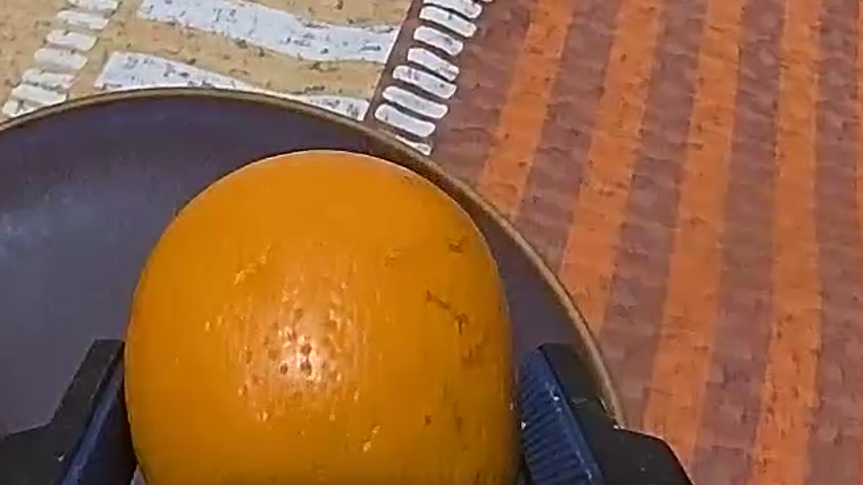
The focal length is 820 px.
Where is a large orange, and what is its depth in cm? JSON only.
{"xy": [318, 365], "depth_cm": 9.0}
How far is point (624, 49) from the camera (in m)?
0.203
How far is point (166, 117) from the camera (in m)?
0.182
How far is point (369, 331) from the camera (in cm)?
9.2
